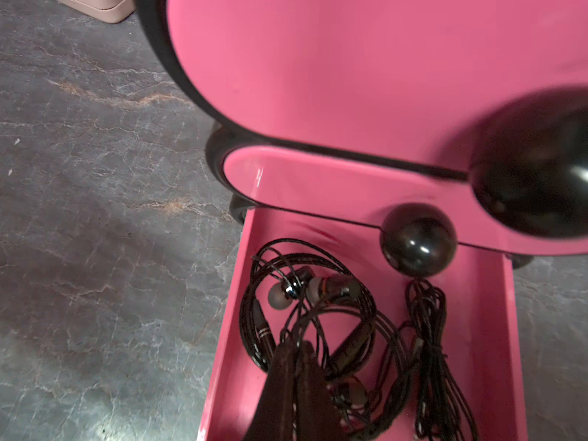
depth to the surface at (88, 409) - 159 mm
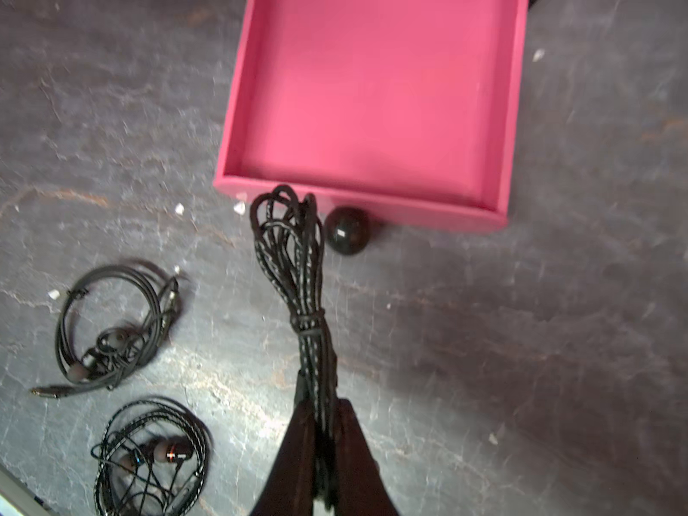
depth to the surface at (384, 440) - 189 mm
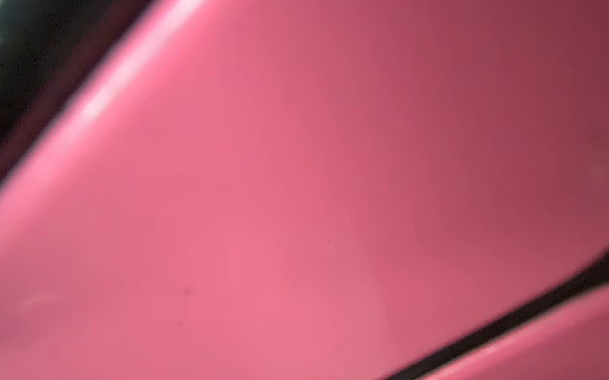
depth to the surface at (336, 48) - 38 mm
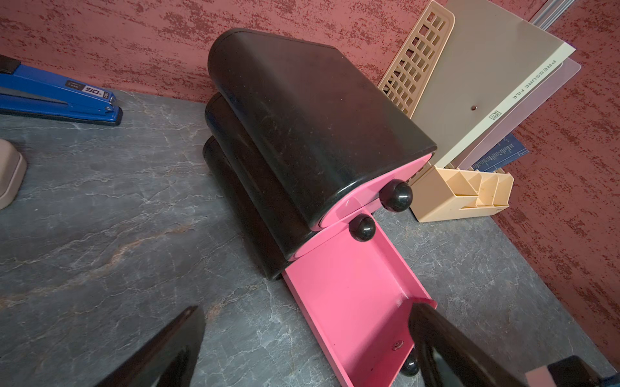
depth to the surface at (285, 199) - 205 mm
